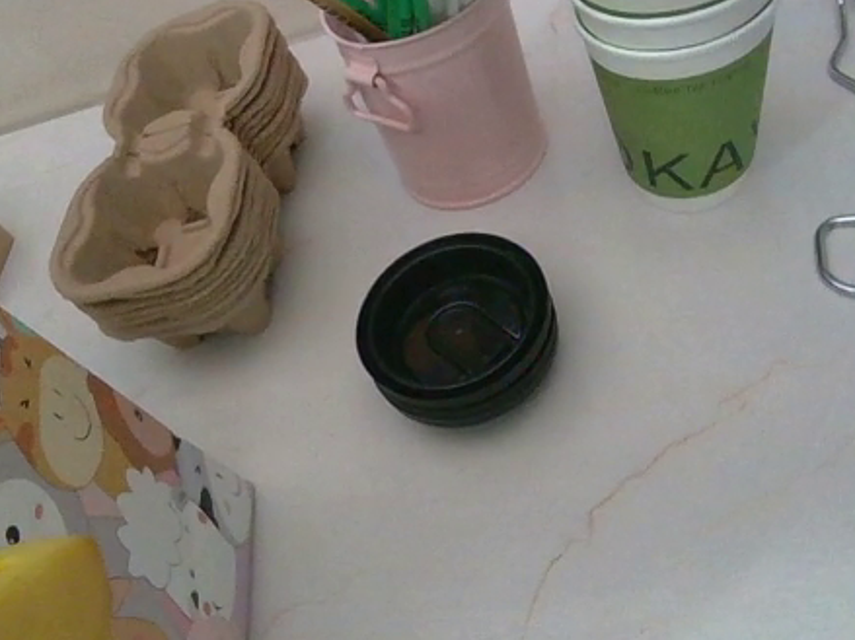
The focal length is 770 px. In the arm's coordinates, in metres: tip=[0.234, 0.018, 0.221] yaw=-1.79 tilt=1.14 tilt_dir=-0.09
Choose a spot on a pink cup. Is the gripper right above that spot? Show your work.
Pink cup: pixel (446, 96)
Spot straight below the gripper: below the picture
Gap right in the picture ≈ -0.057 m
Gap up in the picture ≈ 0.279 m
Picture right, in the arm's axes = (cos(yaw), sin(yaw)) = (cos(-1.79), sin(-1.79)) = (-0.217, -0.976)
Picture up, in the arm's axes = (-sin(yaw), cos(yaw)) = (0.976, -0.217)
Move = gap right × picture right + gap up × picture up = -0.057 × (-0.217, -0.976) + 0.279 × (0.976, -0.217) = (0.285, -0.005) m
Goal = tip + move = (0.234, 0.018) + (0.285, -0.005) = (0.519, 0.013) m
Length of the move = √(0.285² + (-0.005)²) = 0.285 m
Lined up (within 0.02 m)? 0.285 ≥ 0.02, so no
